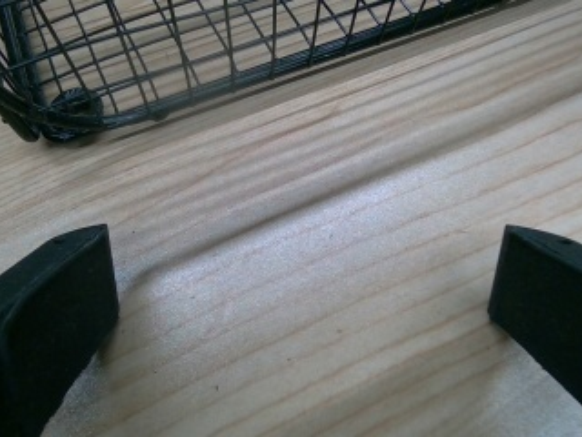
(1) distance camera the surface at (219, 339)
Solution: 4.1 in
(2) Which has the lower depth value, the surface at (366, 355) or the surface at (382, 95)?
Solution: The surface at (366, 355)
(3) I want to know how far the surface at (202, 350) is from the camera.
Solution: 4.0 in
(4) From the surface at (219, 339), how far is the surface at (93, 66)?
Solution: 5.2 in
